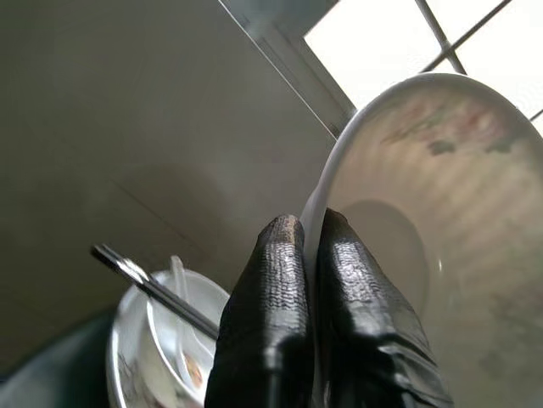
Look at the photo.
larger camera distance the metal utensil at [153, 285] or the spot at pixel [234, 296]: metal utensil at [153, 285]
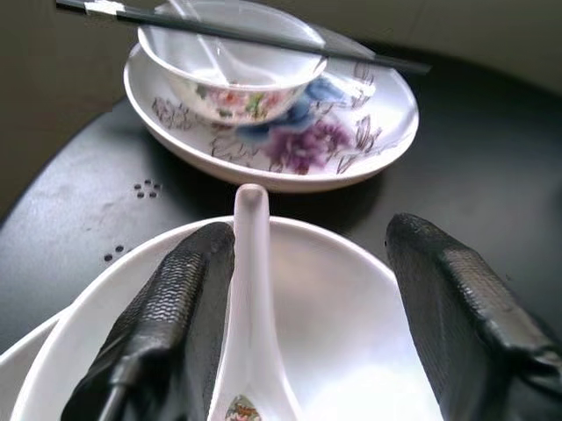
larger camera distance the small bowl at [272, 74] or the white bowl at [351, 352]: small bowl
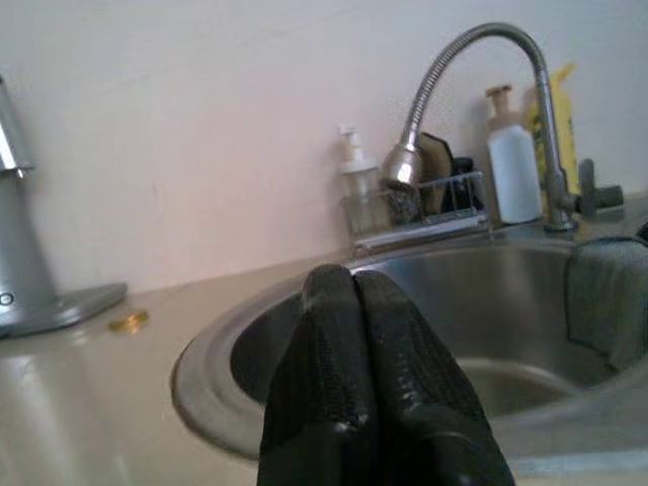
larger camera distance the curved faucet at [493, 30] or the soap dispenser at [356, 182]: soap dispenser
